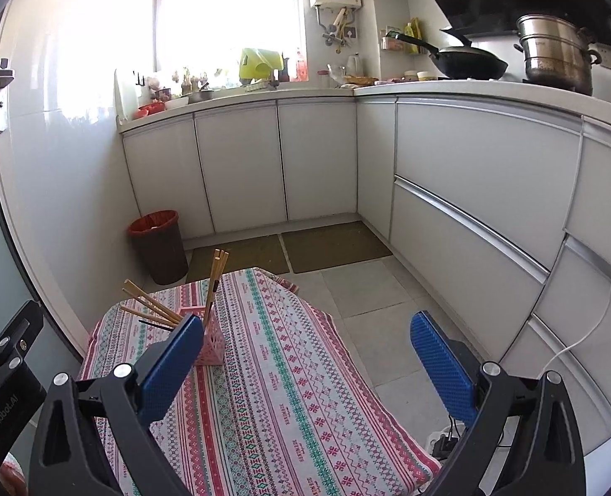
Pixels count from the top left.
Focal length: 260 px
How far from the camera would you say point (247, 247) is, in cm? approximately 134.8 centimeters
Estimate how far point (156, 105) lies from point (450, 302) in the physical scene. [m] approximately 1.610 meters
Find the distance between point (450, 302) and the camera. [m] approximately 0.749 meters
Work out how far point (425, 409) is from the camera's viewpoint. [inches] approximately 21.3 inches
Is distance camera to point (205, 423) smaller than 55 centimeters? yes
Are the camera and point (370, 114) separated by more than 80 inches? no
